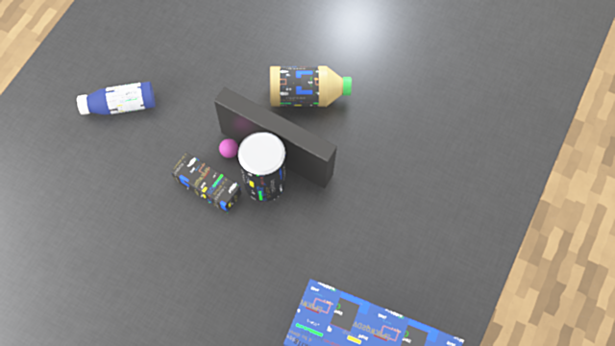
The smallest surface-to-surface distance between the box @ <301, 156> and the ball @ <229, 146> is 7 mm.
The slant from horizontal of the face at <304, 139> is 0 degrees.
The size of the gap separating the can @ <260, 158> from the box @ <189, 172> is 8 mm.
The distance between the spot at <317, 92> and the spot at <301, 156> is 127 mm.
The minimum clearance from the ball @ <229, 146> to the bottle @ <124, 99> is 130 mm.
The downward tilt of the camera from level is 68 degrees.
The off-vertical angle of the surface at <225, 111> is 1 degree.
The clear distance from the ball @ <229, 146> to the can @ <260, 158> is 31 mm.
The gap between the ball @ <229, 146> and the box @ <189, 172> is 33 mm.
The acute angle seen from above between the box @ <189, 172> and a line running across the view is 33 degrees.
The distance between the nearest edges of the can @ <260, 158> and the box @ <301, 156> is 6 mm.
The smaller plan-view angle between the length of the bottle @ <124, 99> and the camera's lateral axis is 11 degrees.
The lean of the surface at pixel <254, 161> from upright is 90 degrees.
